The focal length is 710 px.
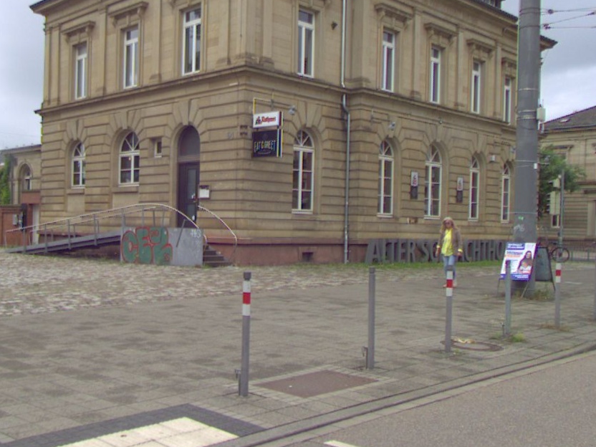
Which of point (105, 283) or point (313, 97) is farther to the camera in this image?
point (313, 97)

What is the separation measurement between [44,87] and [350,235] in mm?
14391

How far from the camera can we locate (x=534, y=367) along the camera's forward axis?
8.90m

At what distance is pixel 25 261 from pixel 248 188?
325 inches

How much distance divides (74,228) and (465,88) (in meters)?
16.7

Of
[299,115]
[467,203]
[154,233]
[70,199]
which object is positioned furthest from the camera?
[467,203]

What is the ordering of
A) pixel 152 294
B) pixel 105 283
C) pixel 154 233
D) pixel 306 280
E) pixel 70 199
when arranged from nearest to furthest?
pixel 152 294
pixel 105 283
pixel 306 280
pixel 154 233
pixel 70 199

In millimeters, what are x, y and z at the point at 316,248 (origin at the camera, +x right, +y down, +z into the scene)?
(524, 790, 24208)

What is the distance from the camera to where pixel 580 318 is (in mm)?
13476

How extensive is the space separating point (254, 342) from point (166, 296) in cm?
488

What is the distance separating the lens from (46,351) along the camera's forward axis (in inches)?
317

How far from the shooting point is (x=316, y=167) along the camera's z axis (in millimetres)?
24676

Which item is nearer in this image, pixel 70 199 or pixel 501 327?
pixel 501 327

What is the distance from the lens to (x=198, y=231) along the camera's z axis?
66.9 feet

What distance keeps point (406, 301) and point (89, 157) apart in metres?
16.2

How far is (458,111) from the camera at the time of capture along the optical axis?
30.3 m

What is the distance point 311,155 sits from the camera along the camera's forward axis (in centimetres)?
2474

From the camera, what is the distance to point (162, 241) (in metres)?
21.4

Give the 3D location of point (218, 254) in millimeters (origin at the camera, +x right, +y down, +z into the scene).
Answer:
(-2385, 895, 21351)

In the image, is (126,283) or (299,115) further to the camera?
(299,115)

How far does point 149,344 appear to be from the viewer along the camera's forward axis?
8827 millimetres

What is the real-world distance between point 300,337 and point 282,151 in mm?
13593

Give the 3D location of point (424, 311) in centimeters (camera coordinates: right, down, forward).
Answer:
(216, 151, 1334)
